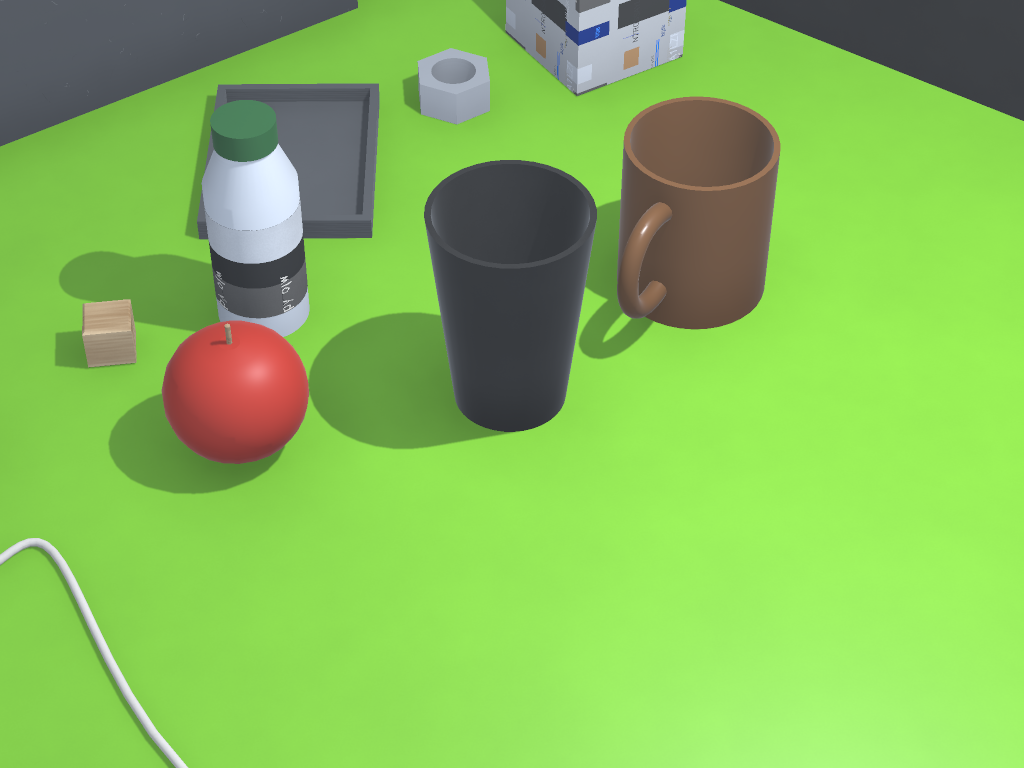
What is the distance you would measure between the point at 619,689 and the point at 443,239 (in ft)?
0.719

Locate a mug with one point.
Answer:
[695,227]

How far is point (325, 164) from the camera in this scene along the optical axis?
1087 mm

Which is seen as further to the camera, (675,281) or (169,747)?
(675,281)

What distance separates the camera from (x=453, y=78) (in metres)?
1.139

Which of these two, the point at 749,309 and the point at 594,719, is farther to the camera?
the point at 749,309

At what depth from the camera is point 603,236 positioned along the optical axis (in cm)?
104.9

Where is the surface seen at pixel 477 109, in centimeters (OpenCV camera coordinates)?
(-1.9, -15.2, 112.1)

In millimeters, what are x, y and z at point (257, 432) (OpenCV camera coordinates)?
(-112, 21, 896)

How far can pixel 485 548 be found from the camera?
0.893 m

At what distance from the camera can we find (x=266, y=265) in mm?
958

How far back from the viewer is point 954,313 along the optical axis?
1.006 m

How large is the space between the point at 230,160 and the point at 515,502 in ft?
0.666

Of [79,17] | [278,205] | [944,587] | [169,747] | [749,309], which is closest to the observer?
[169,747]

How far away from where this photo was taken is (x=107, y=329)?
3.156ft

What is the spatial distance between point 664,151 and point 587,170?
0.090 m

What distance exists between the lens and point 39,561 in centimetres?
88.7

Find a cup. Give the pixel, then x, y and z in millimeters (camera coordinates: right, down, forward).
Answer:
(510, 304), at (-1, -34, 879)

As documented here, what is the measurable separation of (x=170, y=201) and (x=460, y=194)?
220 mm
